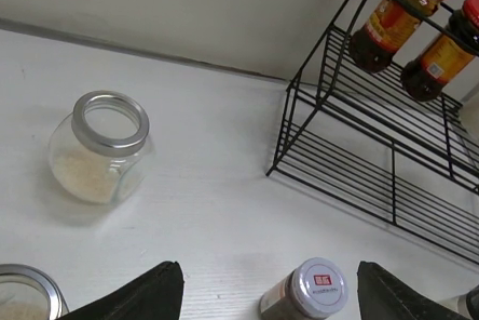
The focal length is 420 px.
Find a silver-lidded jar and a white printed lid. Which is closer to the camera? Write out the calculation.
Silver-lidded jar: pixel (3, 301), depth ≈ 37.3 cm
White printed lid: pixel (319, 288), depth ≈ 42.7 cm
Depths: 37.3 < 42.7
Closer to the camera: silver-lidded jar
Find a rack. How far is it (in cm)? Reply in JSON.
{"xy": [319, 163], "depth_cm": 66.2}
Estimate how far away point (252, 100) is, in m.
0.661
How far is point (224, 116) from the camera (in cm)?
61.6
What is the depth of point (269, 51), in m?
0.691
